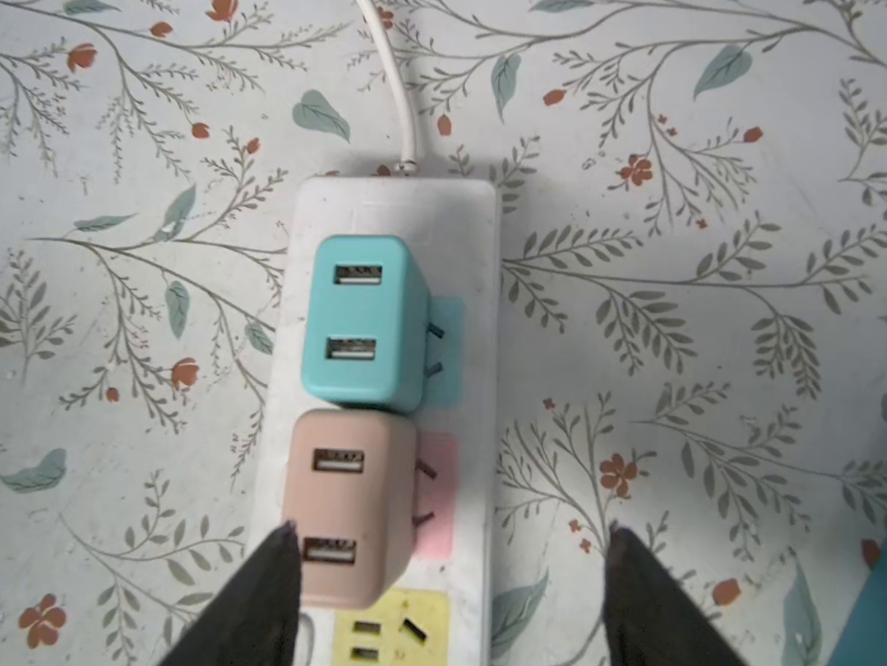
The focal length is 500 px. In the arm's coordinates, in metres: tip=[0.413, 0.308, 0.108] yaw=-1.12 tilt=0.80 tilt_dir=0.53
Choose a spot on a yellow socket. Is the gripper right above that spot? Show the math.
Yellow socket: pixel (387, 658)
Spot straight below the gripper: (463, 515)
Gap right in the picture ≈ -0.023 m
Gap up in the picture ≈ -0.036 m
Picture right, in the arm's axes = (cos(yaw), sin(yaw)) = (cos(-1.12), sin(-1.12)) = (0.436, -0.900)
Picture up, in the arm's axes = (-sin(yaw), cos(yaw)) = (0.900, 0.436)
Move = gap right · picture right + gap up · picture up = -0.023 · (0.436, -0.900) + (-0.036) · (0.900, 0.436) = (-0.042, 0.005) m
Target = tip + move = (0.413, 0.308) + (-0.042, 0.005) = (0.371, 0.313) m
Length of the move = √((-0.042)² + 0.005²) = 0.042 m
Lined up (within 0.02 m)? 0.042 ≥ 0.02, so no
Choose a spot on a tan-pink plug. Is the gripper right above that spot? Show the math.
Tan-pink plug: pixel (346, 498)
Spot straight below the gripper: (463, 515)
Gap right in the picture ≈ -0.025 m
Gap up in the picture ≈ 0.009 m
Picture right, in the arm's axes = (cos(yaw), sin(yaw)) = (cos(-1.12), sin(-1.12)) = (0.436, -0.900)
Picture up, in the arm's axes = (-sin(yaw), cos(yaw)) = (0.900, 0.436)
Move = gap right · picture right + gap up · picture up = -0.025 · (0.436, -0.900) + 0.009 · (0.900, 0.436) = (-0.003, 0.026) m
Target = tip + move = (0.413, 0.308) + (-0.003, 0.026) = (0.410, 0.334) m
Length of the move = √((-0.003)² + 0.026²) = 0.026 m
Lined up (within 0.02 m)? 0.026 ≥ 0.02, so no
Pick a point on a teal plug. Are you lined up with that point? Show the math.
Teal plug: pixel (364, 323)
Spot straight below the gripper: (463, 515)
Gap right in the picture ≈ -0.021 m
Gap up in the picture ≈ 0.046 m
Picture right, in the arm's axes = (cos(yaw), sin(yaw)) = (cos(-1.12), sin(-1.12)) = (0.436, -0.900)
Picture up, in the arm's axes = (-sin(yaw), cos(yaw)) = (0.900, 0.436)
Move = gap right · picture right + gap up · picture up = -0.021 · (0.436, -0.900) + 0.046 · (0.900, 0.436) = (0.032, 0.039) m
Target = tip + move = (0.413, 0.308) + (0.032, 0.039) = (0.445, 0.347) m
Length of the move = √(0.032² + 0.039²) = 0.050 m
Lined up (within 0.02 m)? 0.050 ≥ 0.02, so no
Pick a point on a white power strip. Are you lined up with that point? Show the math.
White power strip: pixel (472, 375)
Spot straight below the gripper: (463, 515)
Gap right in the picture ≈ 0.004 m
Gap up in the picture ≈ 0.040 m
Picture right, in the arm's axes = (cos(yaw), sin(yaw)) = (cos(-1.12), sin(-1.12)) = (0.436, -0.900)
Picture up, in the arm's axes = (-sin(yaw), cos(yaw)) = (0.900, 0.436)
Move = gap right · picture right + gap up · picture up = 0.004 · (0.436, -0.900) + 0.040 · (0.900, 0.436) = (0.038, 0.014) m
Target = tip + move = (0.413, 0.308) + (0.038, 0.014) = (0.451, 0.322) m
Length of the move = √(0.038² + 0.014²) = 0.040 m
Lined up (within 0.02 m)? 0.040 ≥ 0.02, so no
